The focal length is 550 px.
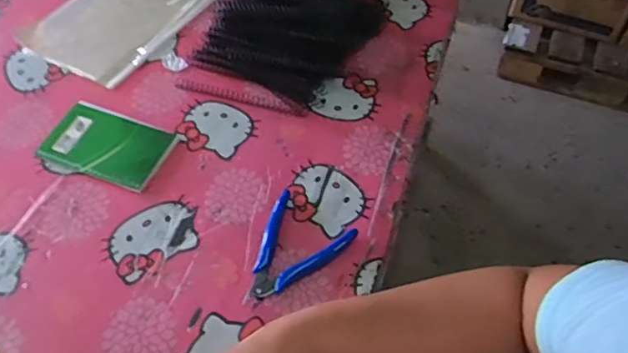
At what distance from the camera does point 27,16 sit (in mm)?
722

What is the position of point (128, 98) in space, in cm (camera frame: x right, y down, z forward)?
(-21.5, -9.0, 63.4)

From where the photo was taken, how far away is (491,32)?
188.5 centimetres

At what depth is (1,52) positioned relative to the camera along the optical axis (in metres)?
0.682

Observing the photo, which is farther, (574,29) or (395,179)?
(574,29)

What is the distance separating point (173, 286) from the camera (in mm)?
505

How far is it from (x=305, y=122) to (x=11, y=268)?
0.328 m

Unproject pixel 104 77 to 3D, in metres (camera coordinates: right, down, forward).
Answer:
(-0.252, -0.119, 0.659)

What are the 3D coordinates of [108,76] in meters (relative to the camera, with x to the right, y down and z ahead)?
(-0.248, -0.120, 0.659)

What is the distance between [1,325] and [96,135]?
216 millimetres

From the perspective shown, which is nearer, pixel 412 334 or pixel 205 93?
pixel 412 334

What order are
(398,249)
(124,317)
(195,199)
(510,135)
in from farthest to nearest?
(510,135) → (398,249) → (195,199) → (124,317)

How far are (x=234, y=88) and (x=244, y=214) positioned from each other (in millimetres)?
173

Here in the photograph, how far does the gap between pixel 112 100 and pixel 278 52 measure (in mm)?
201

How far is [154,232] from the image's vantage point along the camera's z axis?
0.537 m

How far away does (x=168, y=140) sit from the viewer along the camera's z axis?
60.1 cm

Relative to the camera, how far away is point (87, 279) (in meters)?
0.509

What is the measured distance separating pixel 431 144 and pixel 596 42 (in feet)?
2.231

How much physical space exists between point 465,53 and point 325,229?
1.484 metres

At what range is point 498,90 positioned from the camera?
1.777m

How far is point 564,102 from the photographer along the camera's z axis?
1.737 m

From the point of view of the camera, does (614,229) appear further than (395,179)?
Yes

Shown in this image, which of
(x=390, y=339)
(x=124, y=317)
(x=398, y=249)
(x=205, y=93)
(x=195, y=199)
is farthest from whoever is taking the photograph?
(x=398, y=249)
